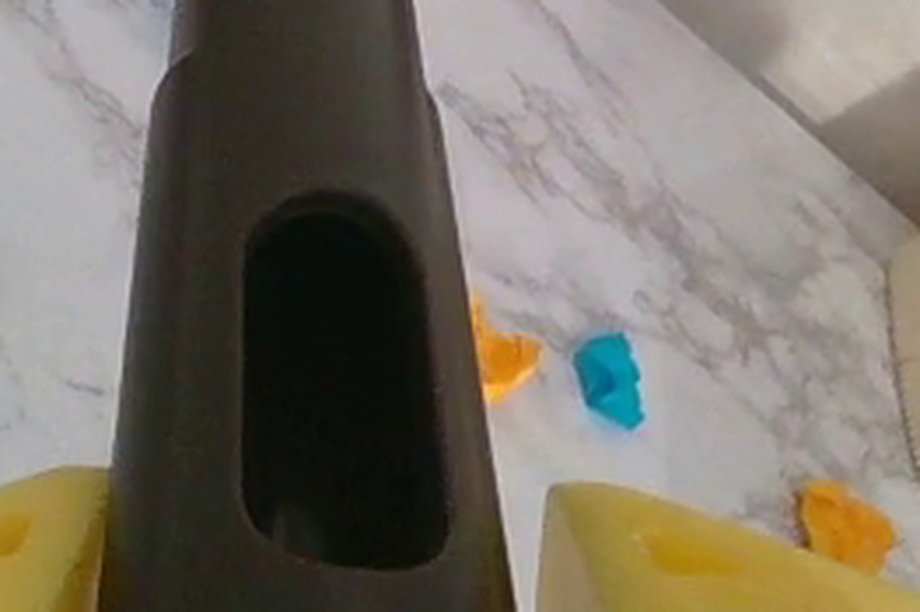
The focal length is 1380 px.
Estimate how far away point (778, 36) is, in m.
0.718
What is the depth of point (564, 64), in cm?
59.5
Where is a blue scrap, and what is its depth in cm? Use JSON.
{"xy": [606, 372], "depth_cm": 49.0}
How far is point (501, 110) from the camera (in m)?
0.543
